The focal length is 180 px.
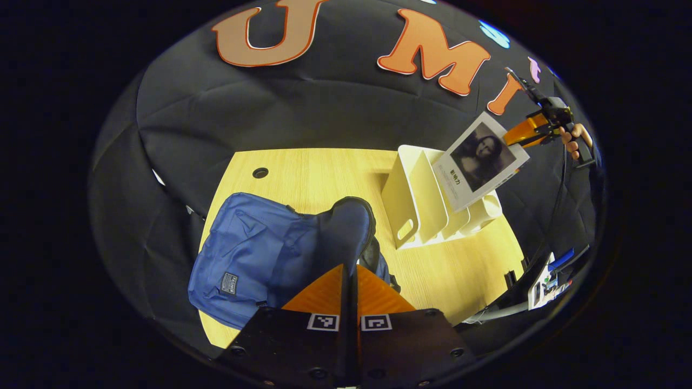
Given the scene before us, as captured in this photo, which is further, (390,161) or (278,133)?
(390,161)

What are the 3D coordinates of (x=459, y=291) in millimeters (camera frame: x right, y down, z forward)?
(337, 310, 357)

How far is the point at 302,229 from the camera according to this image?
361 mm

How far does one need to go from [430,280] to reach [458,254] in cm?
14.9

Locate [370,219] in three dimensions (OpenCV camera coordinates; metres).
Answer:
(0.026, 0.024, 0.169)

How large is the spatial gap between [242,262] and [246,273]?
0.03 metres

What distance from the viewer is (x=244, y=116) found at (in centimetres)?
44.0

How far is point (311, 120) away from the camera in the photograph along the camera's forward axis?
520 mm

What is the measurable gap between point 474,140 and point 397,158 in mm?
215

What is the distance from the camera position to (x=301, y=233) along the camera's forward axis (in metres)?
0.35

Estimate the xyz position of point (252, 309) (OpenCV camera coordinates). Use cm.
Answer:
(-17.7, 24.0, 23.1)

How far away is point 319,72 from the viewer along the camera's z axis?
0.35 metres

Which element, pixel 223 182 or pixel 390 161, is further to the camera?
pixel 390 161

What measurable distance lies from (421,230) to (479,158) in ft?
0.90

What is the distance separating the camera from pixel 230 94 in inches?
13.32

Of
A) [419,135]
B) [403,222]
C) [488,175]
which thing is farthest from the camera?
[419,135]

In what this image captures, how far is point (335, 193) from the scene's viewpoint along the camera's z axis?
53.6 cm

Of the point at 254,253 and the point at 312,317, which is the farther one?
the point at 254,253

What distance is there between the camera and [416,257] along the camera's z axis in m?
0.42

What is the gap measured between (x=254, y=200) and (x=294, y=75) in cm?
39.1

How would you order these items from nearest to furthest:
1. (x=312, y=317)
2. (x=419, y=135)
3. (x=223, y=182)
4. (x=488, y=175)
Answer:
(x=312, y=317)
(x=488, y=175)
(x=223, y=182)
(x=419, y=135)

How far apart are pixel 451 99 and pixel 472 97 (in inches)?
4.38

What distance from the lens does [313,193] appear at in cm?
52.6
